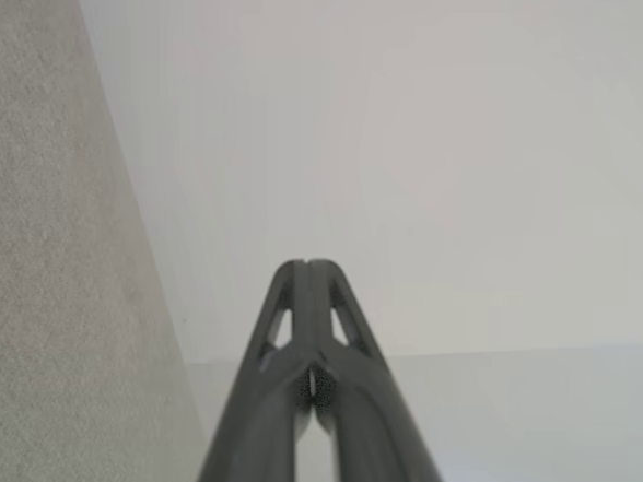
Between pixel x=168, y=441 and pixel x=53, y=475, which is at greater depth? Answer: pixel x=168, y=441
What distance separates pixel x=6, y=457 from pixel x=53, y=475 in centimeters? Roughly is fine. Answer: ~4 centimeters
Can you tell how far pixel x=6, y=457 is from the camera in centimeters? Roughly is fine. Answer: ~22 centimeters
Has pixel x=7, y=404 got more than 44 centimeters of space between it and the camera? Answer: no
